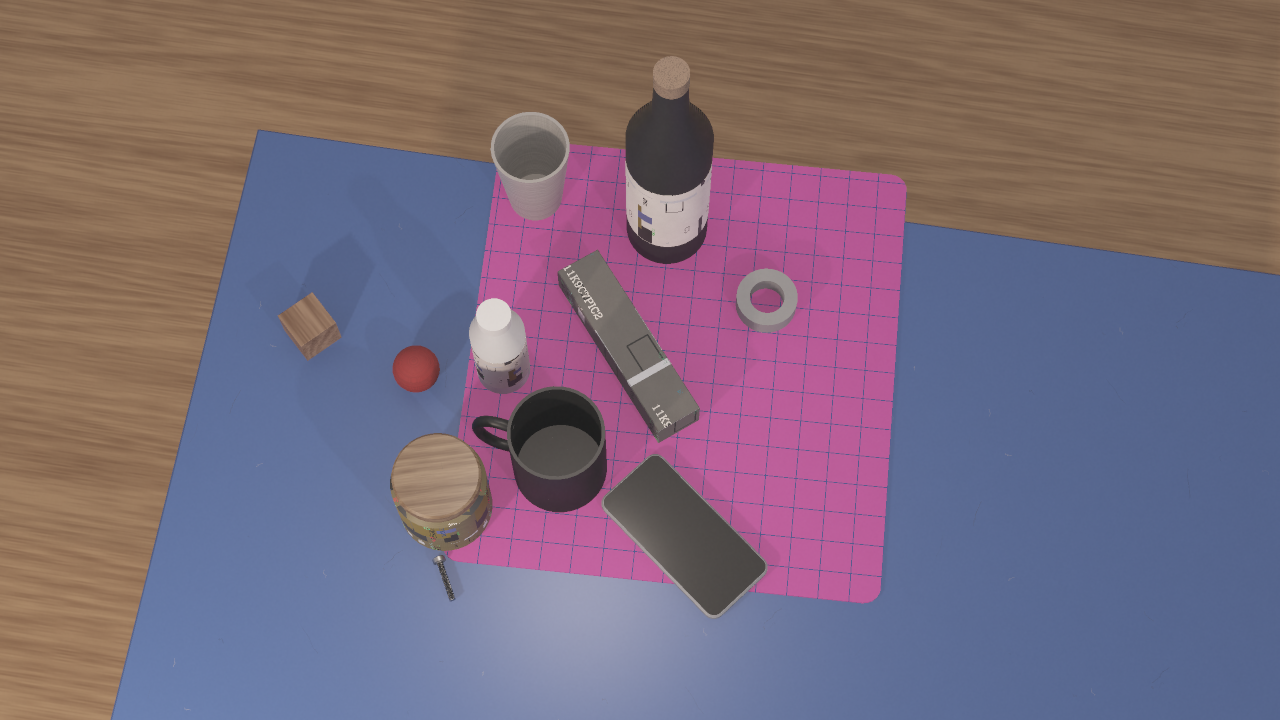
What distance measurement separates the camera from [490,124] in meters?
2.666

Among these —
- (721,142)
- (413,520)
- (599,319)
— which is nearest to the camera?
(413,520)

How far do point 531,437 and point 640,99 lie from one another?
0.977m

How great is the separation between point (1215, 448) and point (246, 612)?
2.890ft

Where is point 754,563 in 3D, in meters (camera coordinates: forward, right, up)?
(1.758, 0.101, -0.180)

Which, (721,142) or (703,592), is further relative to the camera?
(721,142)

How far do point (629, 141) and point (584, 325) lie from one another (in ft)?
0.707

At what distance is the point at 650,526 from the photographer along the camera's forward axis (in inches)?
69.67

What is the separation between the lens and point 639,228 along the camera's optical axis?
181.5cm

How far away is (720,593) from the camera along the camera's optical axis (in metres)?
1.748

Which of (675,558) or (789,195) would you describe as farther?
(789,195)

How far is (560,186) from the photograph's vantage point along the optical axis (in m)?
1.831

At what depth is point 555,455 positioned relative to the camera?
70.75 inches

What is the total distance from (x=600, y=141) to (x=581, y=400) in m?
0.988

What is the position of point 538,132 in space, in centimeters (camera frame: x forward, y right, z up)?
(182.9, -9.3, 20.9)

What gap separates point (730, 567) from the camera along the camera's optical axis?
1757 millimetres

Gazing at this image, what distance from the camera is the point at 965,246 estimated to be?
1875 mm

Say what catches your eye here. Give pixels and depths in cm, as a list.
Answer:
- block (309, 326): 180.6 cm
